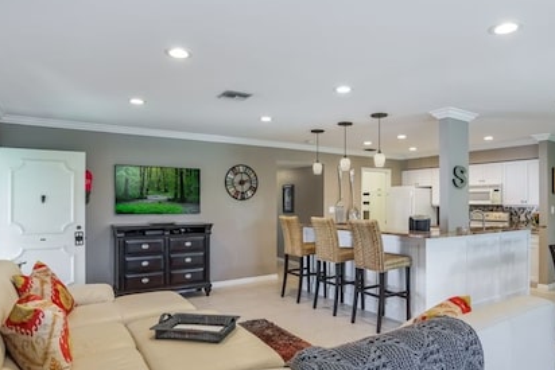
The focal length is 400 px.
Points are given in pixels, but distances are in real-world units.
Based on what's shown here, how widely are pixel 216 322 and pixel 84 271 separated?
3.01 m

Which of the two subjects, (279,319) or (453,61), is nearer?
(453,61)

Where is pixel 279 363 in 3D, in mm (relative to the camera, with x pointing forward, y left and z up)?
(2076, -15, -943)

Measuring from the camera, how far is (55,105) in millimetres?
4435

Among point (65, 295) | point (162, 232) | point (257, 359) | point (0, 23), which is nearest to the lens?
point (257, 359)

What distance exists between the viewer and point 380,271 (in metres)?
3.89

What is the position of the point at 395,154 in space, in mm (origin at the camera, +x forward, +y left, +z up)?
(8268, -2476, 638)

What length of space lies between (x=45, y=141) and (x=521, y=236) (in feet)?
19.7

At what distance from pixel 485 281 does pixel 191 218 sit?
13.3 feet

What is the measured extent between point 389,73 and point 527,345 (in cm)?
216

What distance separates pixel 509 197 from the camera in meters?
6.46

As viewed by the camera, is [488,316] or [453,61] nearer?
[488,316]

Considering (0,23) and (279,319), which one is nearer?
(0,23)

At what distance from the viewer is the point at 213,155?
6281mm

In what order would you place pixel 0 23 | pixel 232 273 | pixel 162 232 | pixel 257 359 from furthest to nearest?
pixel 232 273 → pixel 162 232 → pixel 0 23 → pixel 257 359

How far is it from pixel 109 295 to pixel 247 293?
2.52 meters

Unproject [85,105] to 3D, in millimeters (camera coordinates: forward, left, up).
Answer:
(4401, 1965, 810)

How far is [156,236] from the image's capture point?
17.6ft

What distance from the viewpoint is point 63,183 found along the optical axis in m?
4.82

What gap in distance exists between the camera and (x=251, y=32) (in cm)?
246

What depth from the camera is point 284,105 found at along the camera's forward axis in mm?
4243

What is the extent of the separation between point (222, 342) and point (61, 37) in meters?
2.08

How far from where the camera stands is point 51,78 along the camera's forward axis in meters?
3.49
